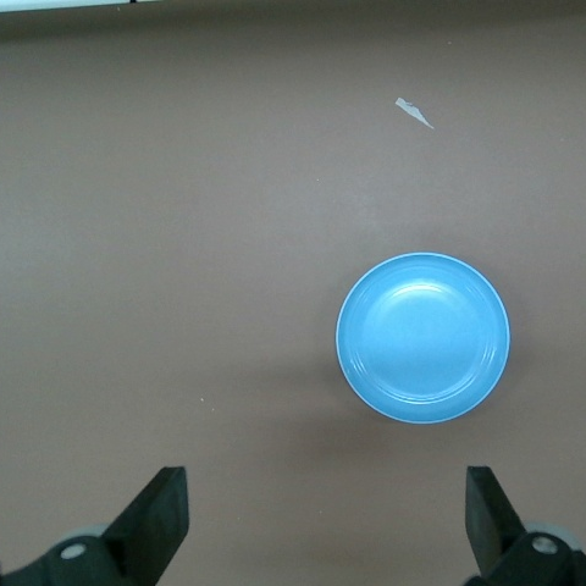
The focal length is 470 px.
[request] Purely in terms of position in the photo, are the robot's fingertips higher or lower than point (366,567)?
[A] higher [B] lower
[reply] A
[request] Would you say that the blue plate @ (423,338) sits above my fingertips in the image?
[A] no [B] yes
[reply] B
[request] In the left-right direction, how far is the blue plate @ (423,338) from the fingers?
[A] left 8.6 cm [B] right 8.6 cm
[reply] B
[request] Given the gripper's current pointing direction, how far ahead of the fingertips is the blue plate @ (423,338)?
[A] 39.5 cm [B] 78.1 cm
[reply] A
